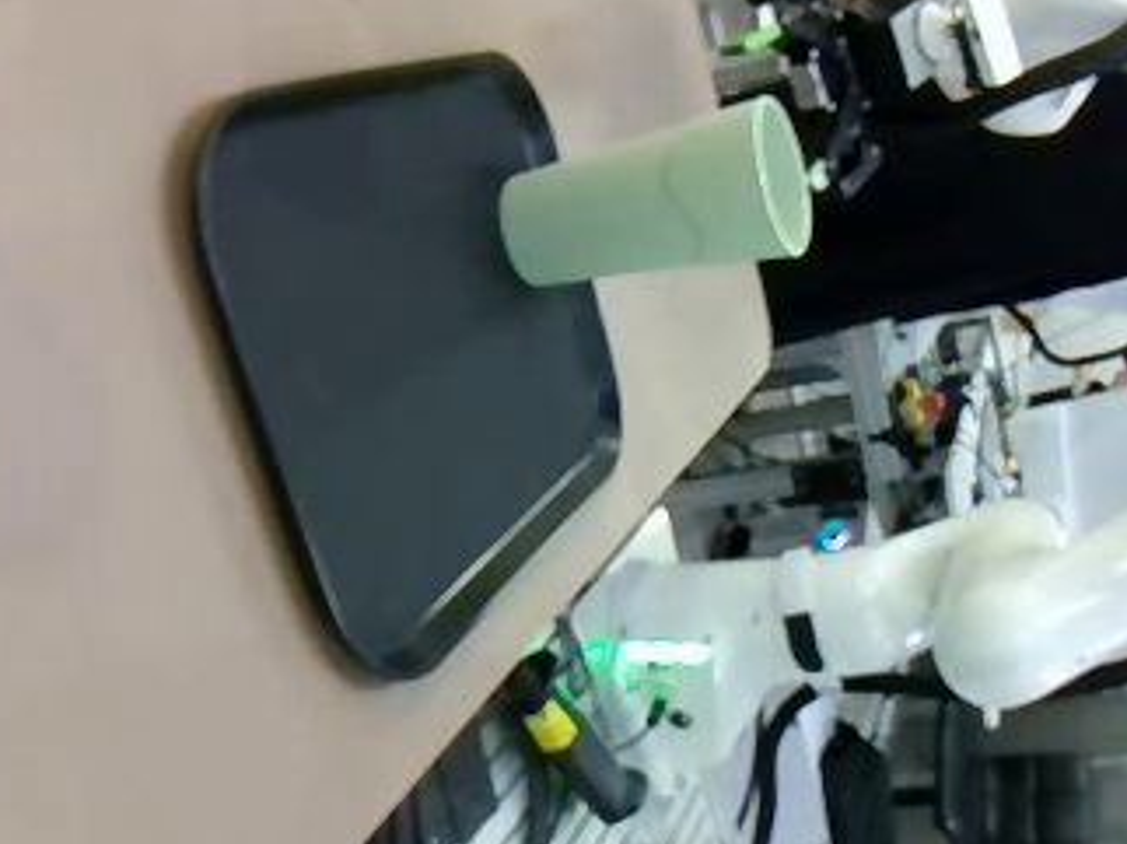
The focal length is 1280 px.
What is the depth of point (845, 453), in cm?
283.7
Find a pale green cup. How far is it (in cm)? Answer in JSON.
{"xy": [708, 190], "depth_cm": 64.4}
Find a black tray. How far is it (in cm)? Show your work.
Position in the image: (428, 397)
Edge pixels: (343, 77), (483, 605)
Apparent size = √((483 − 343)² + (605 − 77)²) = 546 px
True size ≈ 26.4 cm
Depth = focal length × true size ÷ apparent size = 1280 × 26.4 ÷ 546 = 61.9 cm
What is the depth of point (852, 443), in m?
2.804
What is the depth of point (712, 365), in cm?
100.7
